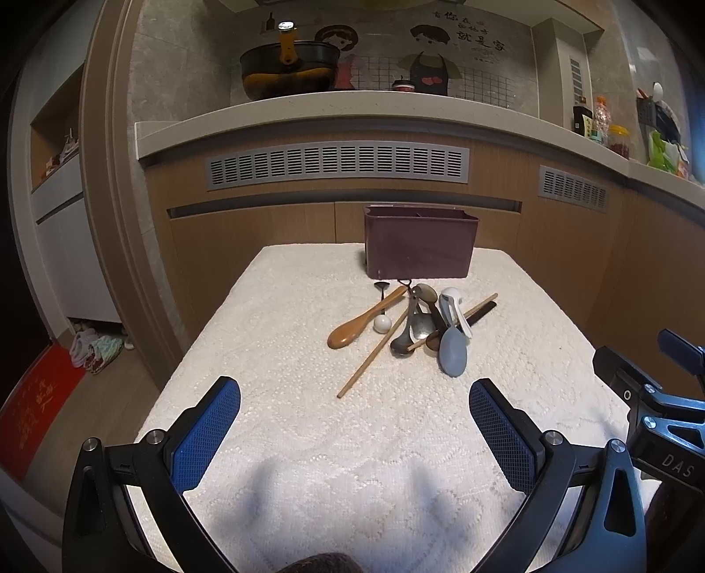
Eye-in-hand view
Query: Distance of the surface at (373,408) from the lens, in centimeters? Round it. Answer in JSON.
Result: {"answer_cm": 23}
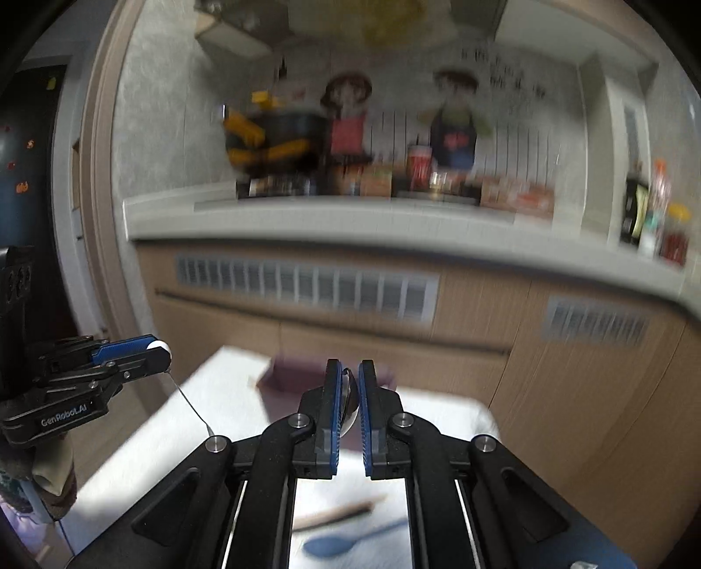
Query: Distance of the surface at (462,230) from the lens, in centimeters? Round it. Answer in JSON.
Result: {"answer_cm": 34}
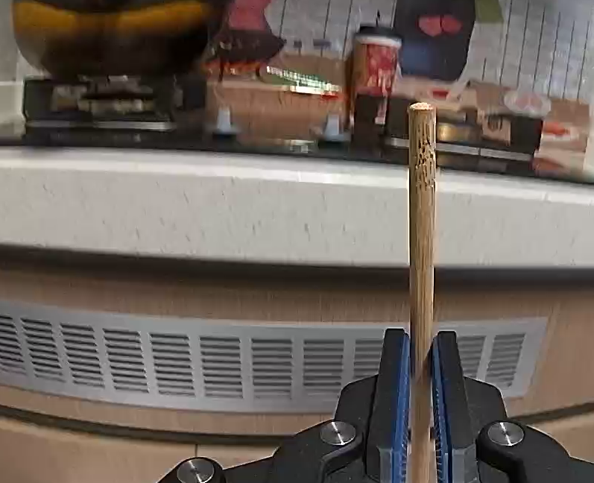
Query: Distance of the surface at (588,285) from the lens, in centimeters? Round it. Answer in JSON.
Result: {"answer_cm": 32}
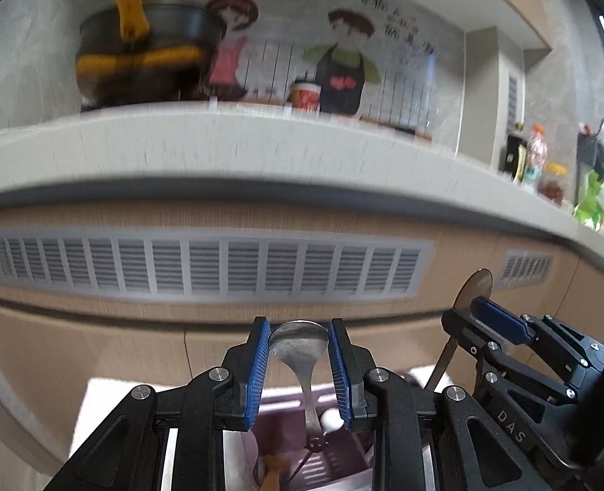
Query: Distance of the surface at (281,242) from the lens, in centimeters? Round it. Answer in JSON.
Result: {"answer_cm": 25}
